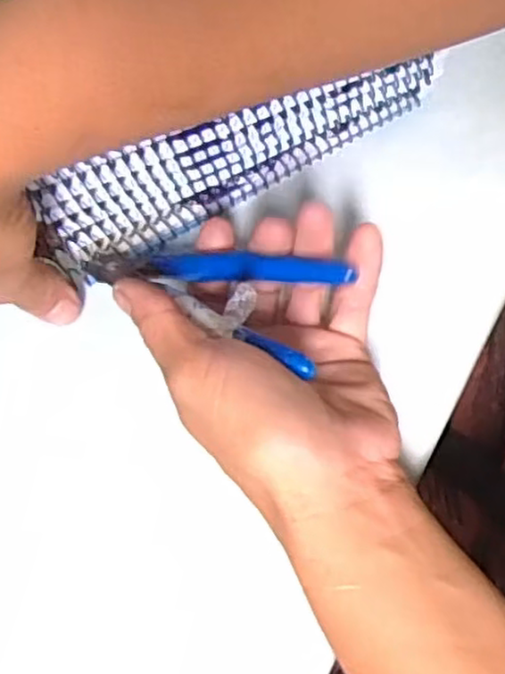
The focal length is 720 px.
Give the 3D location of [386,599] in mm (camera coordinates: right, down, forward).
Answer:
(41, 80, 220)

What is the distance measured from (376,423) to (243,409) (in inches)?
1.93

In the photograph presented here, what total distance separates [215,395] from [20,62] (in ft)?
0.363

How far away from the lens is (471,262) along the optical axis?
13.44 inches

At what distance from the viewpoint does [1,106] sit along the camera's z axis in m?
0.182

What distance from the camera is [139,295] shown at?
265 millimetres

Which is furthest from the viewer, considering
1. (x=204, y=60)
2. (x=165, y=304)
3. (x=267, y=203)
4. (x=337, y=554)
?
(x=267, y=203)

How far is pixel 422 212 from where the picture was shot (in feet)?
1.147

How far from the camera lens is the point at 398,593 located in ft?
0.724

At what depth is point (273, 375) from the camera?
0.236 meters

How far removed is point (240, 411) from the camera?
22.6cm

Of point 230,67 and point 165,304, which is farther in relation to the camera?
point 165,304

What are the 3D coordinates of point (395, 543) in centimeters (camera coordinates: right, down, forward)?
(4.6, 6.5, 22.7)

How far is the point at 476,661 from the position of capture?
0.709 feet

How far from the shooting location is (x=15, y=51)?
17.9 centimetres

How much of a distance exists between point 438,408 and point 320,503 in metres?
0.106

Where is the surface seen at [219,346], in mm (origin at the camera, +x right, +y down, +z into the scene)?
(-11, 3, 242)

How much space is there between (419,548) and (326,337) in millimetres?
90

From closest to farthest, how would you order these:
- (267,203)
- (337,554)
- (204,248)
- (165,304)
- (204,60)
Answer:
1. (204,60)
2. (337,554)
3. (165,304)
4. (204,248)
5. (267,203)

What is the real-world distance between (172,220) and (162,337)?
0.310ft

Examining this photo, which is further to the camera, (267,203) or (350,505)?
(267,203)

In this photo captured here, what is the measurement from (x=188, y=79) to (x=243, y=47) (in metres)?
0.016

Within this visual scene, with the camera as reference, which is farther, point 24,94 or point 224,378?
point 224,378
